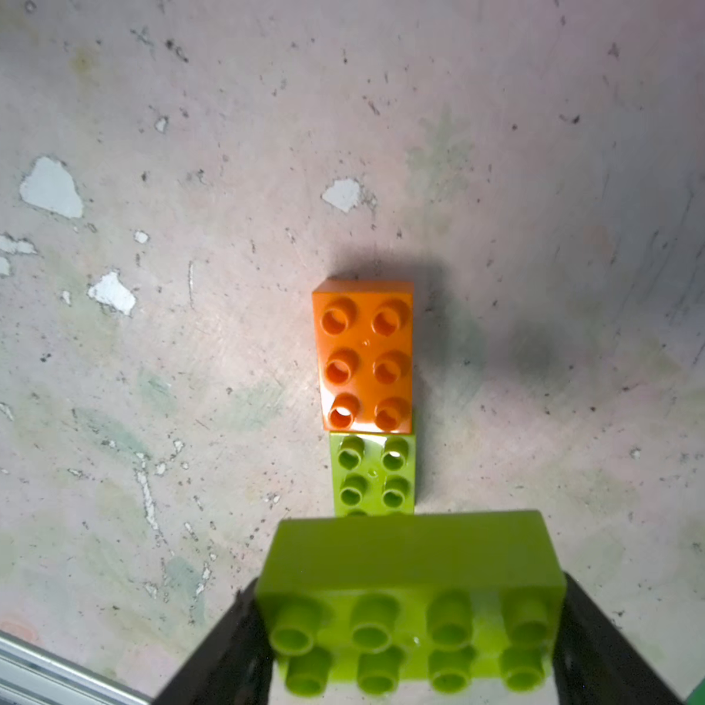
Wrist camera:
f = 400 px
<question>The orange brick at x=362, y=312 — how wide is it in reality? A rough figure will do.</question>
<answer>3 centimeters</answer>
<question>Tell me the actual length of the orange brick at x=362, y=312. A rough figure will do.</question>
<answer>5 centimeters</answer>
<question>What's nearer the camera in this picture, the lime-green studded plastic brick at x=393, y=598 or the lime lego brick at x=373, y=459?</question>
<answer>the lime-green studded plastic brick</answer>
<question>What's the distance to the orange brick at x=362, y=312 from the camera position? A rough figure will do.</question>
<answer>13 centimeters</answer>
